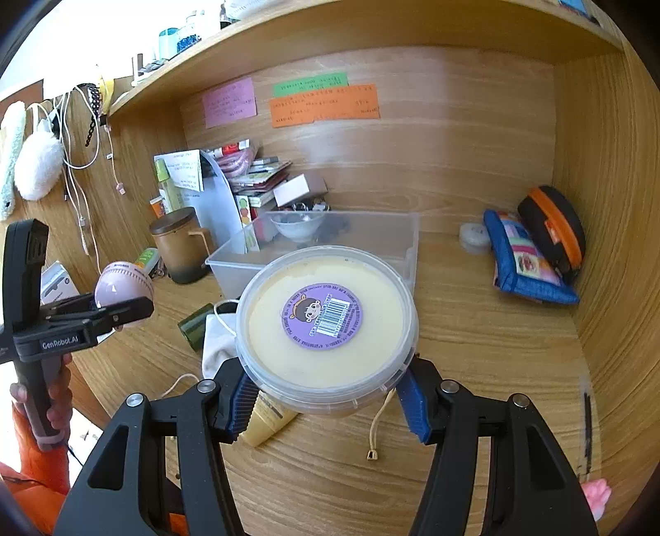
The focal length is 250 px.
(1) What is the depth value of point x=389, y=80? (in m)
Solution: 0.314
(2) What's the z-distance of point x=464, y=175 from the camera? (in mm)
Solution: 363
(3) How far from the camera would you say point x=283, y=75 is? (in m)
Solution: 0.358
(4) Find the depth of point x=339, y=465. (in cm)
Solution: 16.2
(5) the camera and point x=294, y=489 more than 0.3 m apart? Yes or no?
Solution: no
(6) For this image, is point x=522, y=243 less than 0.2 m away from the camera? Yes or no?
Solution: no
